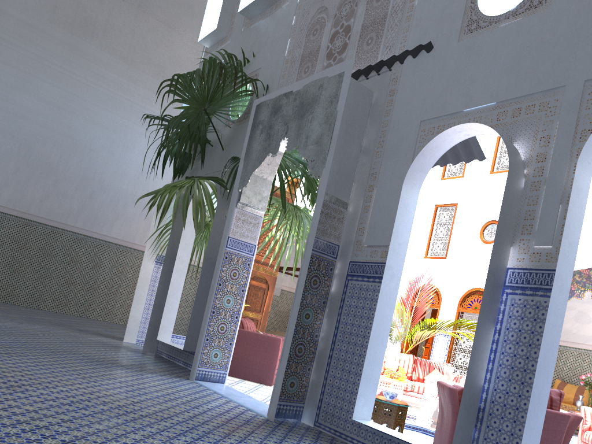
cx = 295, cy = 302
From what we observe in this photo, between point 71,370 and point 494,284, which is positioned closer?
point 494,284

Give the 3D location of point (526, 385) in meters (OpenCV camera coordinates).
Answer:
(1.02, 0.37, 2.24)

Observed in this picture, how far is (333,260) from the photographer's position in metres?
3.42

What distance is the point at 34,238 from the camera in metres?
7.84

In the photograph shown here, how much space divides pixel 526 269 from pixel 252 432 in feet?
5.27

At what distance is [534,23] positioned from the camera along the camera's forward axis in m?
2.59

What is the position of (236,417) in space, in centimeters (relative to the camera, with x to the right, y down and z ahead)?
(-36, 69, 303)

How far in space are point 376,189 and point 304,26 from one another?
2.09 meters

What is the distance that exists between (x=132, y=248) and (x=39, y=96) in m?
2.66

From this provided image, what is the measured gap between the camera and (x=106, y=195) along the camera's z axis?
8.41m

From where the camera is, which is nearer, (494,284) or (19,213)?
(494,284)

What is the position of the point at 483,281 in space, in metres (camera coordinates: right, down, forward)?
(2.89, -0.31, 7.80)

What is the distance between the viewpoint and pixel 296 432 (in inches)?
118

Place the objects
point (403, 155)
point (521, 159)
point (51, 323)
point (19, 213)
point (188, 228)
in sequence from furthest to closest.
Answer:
point (19, 213), point (51, 323), point (188, 228), point (403, 155), point (521, 159)

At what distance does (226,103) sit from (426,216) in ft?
15.6

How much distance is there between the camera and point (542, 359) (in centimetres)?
210

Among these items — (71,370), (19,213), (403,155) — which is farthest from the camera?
(19,213)

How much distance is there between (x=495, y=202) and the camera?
793 centimetres

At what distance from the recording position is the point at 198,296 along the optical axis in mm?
4702

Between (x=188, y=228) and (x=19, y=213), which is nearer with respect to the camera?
(x=188, y=228)

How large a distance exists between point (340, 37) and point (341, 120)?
106cm

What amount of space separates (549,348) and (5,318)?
5.46 meters

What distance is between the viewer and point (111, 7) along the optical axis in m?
8.18
